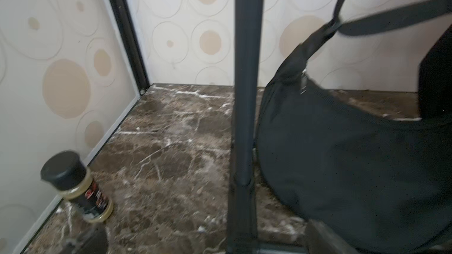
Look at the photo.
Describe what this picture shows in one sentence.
A small jar with a black lid stands on a brown marbled surface to the left of a dark upright post, with a black bag on the right and circle-patterned panels behind.
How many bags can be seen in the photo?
There is one bag.
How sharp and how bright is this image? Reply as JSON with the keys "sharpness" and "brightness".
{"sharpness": "slightly soft", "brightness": "moderate"}
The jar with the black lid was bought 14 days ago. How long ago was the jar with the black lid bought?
14 days ago
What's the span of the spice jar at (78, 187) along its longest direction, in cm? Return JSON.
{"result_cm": 10.9}
